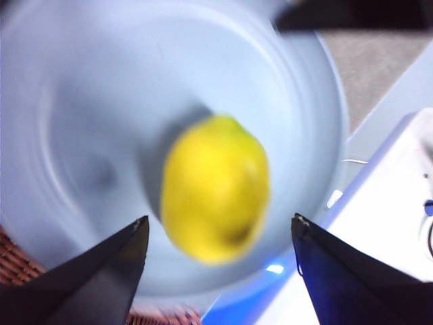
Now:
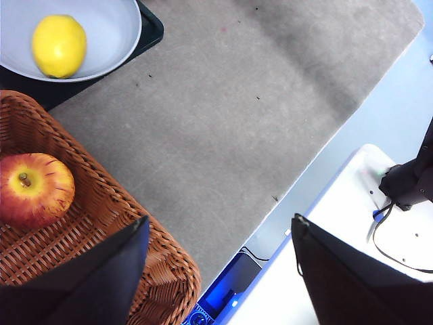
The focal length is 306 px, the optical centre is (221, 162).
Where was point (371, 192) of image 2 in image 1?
[426, 176]
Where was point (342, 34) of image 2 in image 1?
out of view
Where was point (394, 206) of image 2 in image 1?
out of view
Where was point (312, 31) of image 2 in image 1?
out of view
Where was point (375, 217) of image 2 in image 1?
[426, 209]
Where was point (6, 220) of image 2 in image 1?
out of view
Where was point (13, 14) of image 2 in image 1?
out of view
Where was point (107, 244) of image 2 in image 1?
on the gripper
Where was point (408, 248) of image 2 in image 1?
out of view
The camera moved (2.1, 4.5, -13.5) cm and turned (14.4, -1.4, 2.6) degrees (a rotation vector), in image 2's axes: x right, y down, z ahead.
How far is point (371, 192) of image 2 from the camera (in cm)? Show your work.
Match in image 1: (426, 176)
Lens distortion: small
With the camera's turn undone = (426, 176) rotated by (-14.4, 1.4, -2.6) degrees = (448, 246)
Disparity in x = 448 − 371 = 77 px
Pixels from centre = 448 − 221 = 227 px
Depth = (focal length × move right − pixels from centre × move ahead) ÷ disparity = (306 × 2.1 − 227 × (-13.5)) ÷ 77 = (642.6 − (-3064.5)) ÷ 77 = 3707.1 ÷ 77 = 48.1 cm
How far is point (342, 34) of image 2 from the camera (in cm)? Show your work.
Match in image 1: out of view, so can't triangulate
Depth by eye ≈ 60.5 cm
